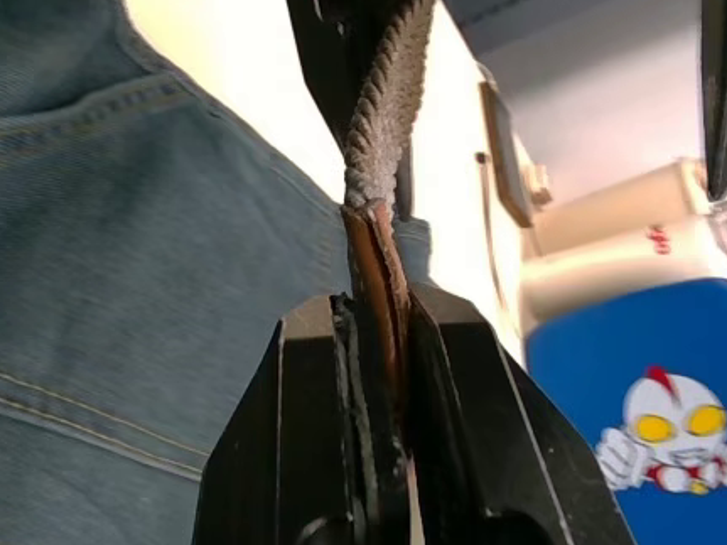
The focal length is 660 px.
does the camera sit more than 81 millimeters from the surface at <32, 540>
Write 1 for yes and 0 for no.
1
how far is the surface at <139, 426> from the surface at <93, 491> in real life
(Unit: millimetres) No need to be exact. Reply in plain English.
My estimate is 26 millimeters.
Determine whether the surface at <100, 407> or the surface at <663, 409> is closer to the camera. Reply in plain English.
It's the surface at <100, 407>.
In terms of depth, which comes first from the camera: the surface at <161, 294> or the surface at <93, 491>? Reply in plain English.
Going with the surface at <93, 491>.
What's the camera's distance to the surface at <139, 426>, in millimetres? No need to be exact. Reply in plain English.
The depth is 208 millimeters.
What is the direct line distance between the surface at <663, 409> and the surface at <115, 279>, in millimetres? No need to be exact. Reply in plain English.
Around 466 millimeters, point to point.
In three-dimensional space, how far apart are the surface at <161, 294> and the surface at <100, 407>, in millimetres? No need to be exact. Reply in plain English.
That's roughly 51 millimeters.
